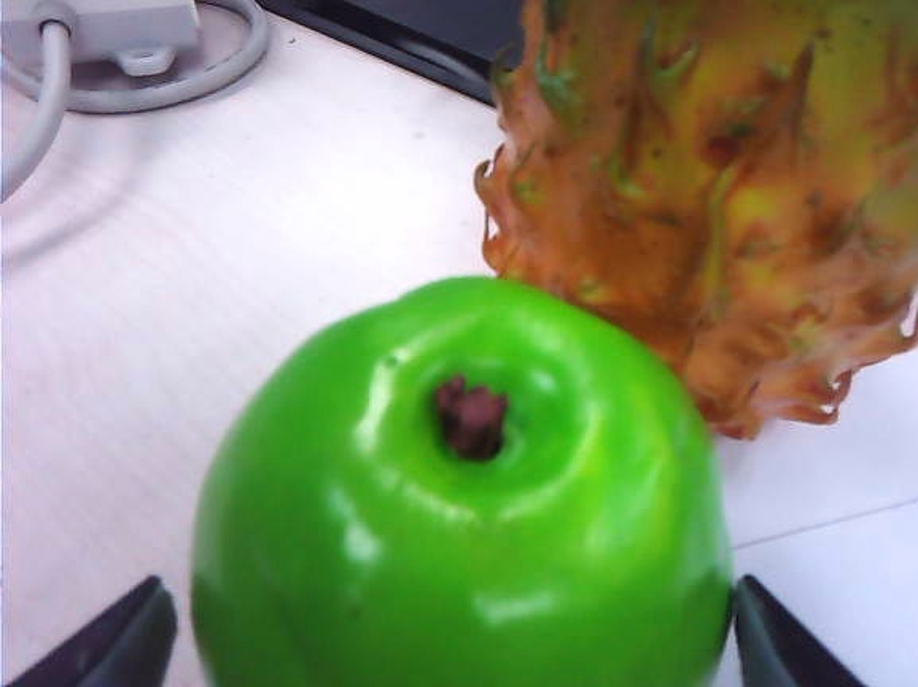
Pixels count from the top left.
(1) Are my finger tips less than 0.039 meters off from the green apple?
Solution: yes
